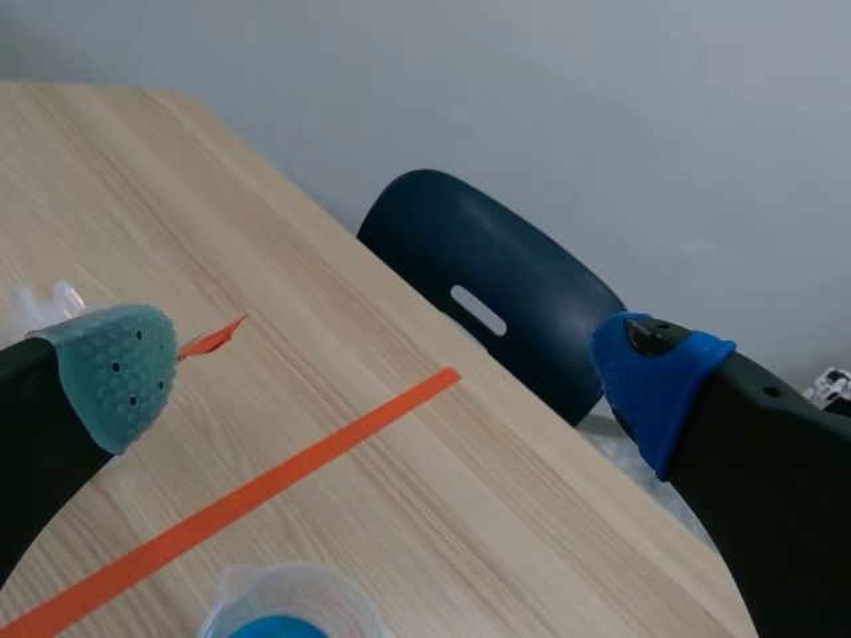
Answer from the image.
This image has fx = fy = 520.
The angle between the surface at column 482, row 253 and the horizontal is 65 deg.
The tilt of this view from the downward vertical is 54 deg.
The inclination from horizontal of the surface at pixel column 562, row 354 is 71 deg.
